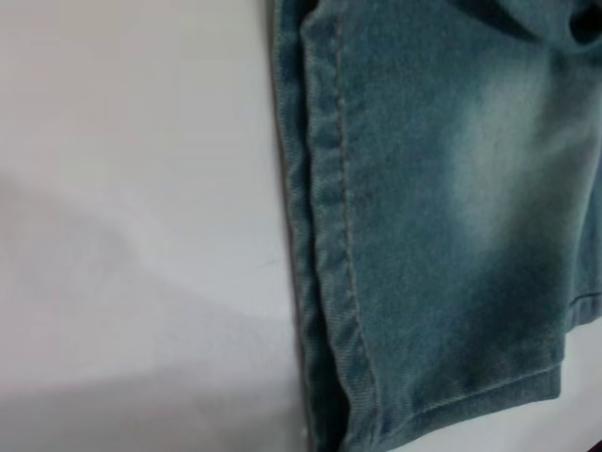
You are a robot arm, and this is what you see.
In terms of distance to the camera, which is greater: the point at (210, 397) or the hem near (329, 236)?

Farther: the hem near (329, 236)

